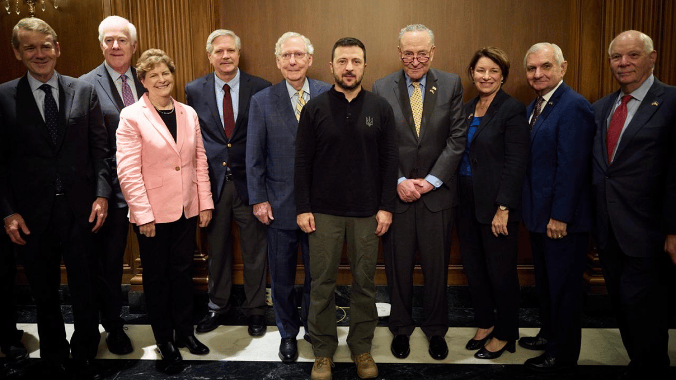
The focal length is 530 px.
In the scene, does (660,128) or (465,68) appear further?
(465,68)

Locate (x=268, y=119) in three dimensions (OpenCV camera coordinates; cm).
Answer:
(-40, -41, 306)

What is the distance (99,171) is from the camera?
9.64ft

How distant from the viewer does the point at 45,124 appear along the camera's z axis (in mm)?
2748

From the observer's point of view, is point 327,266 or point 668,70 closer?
point 327,266

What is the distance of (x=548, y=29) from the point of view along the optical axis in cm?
371

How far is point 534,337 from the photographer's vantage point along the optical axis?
3.20 meters

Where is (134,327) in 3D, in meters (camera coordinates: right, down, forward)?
(-1.36, 0.92, 3.54)

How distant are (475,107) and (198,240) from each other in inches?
86.4

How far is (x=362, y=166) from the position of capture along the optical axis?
2730 mm

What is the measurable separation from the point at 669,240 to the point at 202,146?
8.22 feet

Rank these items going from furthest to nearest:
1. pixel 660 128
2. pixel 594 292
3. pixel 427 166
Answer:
1. pixel 594 292
2. pixel 427 166
3. pixel 660 128

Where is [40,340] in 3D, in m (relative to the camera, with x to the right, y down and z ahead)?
(-1.60, 0.81, 2.84)

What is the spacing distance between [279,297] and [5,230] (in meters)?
1.65

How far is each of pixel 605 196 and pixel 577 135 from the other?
348 millimetres

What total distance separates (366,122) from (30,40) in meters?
1.77

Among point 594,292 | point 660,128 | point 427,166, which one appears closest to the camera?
point 660,128

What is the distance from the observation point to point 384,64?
3820 millimetres

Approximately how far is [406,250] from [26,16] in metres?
3.31

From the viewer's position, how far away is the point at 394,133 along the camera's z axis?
283cm

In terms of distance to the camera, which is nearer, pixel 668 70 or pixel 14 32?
pixel 14 32

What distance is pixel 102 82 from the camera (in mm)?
3248

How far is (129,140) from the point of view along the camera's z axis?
2.79 meters
